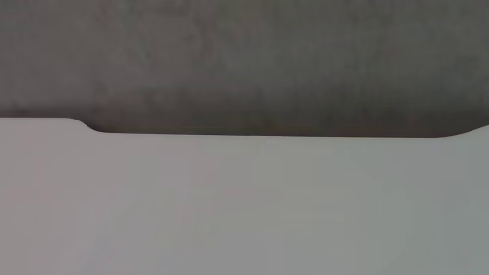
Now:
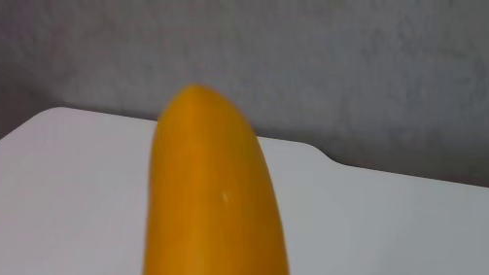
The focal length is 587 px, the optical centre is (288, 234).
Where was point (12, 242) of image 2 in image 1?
out of view
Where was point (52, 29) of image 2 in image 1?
out of view
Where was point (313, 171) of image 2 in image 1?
[74, 142]
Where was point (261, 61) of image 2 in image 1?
[4, 39]
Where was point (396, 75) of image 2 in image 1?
[131, 38]
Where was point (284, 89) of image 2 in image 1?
[33, 65]
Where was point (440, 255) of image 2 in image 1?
[186, 199]
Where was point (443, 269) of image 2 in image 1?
[187, 211]
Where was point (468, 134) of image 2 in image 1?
[209, 89]
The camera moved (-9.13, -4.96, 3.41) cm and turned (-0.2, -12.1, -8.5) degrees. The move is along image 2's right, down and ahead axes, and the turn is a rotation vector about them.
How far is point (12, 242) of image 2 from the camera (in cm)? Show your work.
Match in image 1: out of view, so can't triangulate
Estimated depth ~ 56.8 cm
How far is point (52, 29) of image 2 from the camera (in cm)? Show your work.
Match in image 1: out of view, so can't triangulate
Estimated depth ~ 68.6 cm
